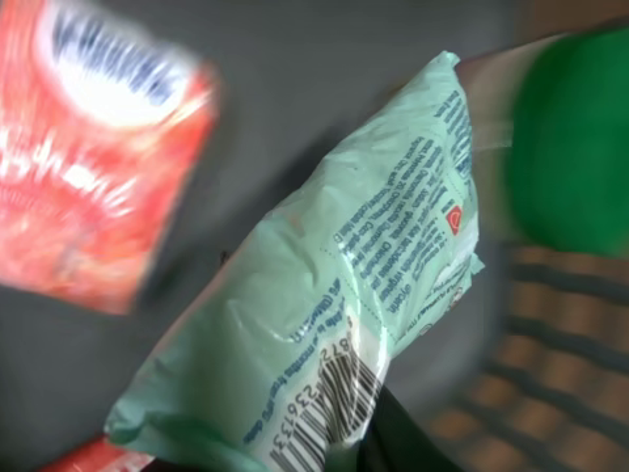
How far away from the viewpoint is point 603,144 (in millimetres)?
112

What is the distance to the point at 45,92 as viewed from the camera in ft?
0.32

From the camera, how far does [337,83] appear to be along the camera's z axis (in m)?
0.16

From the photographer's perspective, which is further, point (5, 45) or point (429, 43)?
point (429, 43)

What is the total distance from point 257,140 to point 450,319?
0.434 feet

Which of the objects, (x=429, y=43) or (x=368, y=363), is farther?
(x=429, y=43)

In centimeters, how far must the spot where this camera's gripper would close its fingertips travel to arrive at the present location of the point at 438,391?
14.1

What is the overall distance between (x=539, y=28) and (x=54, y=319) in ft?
0.73

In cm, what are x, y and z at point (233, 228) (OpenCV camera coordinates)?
(-2.9, -0.3, 15.4)

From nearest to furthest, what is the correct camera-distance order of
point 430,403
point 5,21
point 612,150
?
point 5,21 < point 612,150 < point 430,403

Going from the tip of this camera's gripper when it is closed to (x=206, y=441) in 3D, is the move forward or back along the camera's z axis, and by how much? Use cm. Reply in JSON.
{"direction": "back", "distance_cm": 3.4}

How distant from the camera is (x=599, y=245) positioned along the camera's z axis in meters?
0.12

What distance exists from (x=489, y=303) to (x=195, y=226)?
157 millimetres

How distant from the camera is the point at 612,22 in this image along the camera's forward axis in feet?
0.54

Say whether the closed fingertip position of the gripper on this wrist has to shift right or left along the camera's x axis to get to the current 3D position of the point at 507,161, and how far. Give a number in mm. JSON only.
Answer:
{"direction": "right", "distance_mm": 59}

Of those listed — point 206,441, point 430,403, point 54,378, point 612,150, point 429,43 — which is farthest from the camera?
point 430,403

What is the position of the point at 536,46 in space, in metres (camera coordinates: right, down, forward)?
(0.064, -0.055, 0.123)

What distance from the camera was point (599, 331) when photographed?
0.622ft

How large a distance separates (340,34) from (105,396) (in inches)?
6.07

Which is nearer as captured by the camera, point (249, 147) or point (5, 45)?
point (5, 45)

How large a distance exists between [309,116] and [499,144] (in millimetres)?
69

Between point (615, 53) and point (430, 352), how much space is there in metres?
0.15

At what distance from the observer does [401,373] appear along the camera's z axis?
0.21 m

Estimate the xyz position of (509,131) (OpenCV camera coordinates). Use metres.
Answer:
(0.055, -0.030, 0.122)

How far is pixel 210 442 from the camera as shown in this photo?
0.201ft

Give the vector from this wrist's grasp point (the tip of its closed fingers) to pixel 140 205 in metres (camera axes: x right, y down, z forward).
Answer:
(-0.043, -0.042, 0.017)

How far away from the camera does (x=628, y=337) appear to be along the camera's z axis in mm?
181
